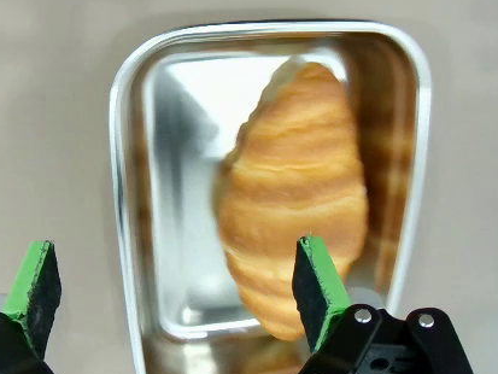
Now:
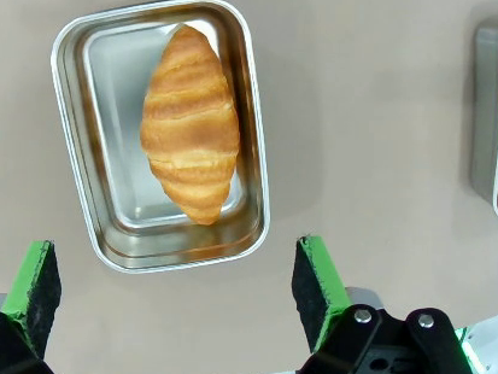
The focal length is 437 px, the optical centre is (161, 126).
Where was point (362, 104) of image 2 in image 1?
[481, 184]
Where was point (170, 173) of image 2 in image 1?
[267, 284]
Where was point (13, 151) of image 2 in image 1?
[12, 218]
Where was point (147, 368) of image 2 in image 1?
out of view
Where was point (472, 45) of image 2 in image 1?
out of view
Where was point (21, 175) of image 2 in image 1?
[21, 253]
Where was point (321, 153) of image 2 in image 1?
[429, 243]
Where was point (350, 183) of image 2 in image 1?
[448, 277]
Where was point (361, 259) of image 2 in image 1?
hidden
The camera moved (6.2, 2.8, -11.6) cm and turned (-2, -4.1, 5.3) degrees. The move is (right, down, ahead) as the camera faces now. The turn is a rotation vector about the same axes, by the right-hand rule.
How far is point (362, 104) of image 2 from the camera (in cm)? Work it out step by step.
Match in image 1: (481, 184)
Lens distortion: too large to triangulate
Estimated depth ≈ 32.9 cm
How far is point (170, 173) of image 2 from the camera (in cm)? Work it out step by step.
Match in image 1: (267, 284)
Lens distortion: too large to triangulate
Estimated depth ≈ 30.2 cm
